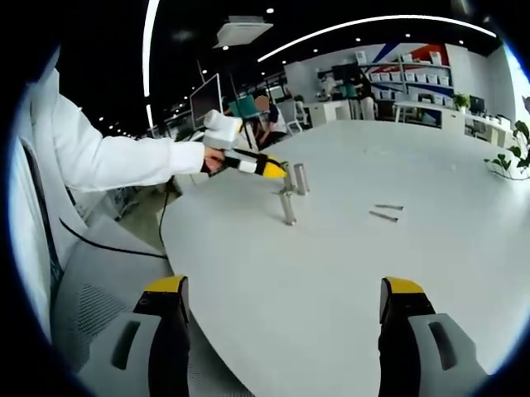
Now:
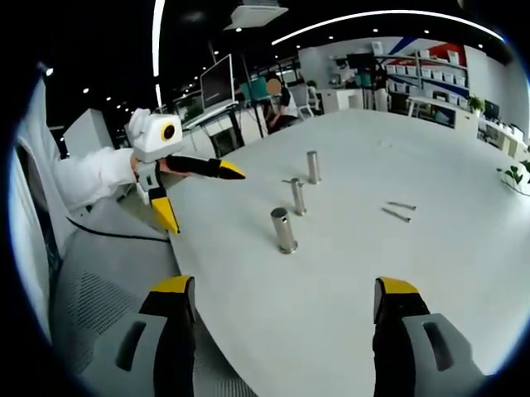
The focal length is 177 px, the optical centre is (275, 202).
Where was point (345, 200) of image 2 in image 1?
[334, 207]
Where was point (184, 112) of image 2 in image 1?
[175, 133]
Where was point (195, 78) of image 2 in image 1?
[185, 98]
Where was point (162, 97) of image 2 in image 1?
[153, 117]
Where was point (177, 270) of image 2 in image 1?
hidden
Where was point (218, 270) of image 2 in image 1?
[214, 281]
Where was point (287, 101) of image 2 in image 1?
[276, 117]
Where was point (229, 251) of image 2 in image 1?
[225, 262]
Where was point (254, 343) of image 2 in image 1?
[253, 347]
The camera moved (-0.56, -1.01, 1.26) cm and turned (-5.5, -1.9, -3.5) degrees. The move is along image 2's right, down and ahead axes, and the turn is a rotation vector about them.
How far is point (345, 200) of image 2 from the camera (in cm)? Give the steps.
Match in image 1: (334, 207)
Lens distortion: small
Without the rotation = (334, 207) rotated by (5.5, 1.9, 3.5) degrees = (341, 194)
Disparity in y = 194 - 200 = -6 px, too small to triangulate
Depth by eye ≈ 28.5 cm
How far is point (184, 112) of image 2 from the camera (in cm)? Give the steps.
Match in image 1: (175, 133)
Lens distortion: too large to triangulate
Depth by eye ≈ 374.3 cm
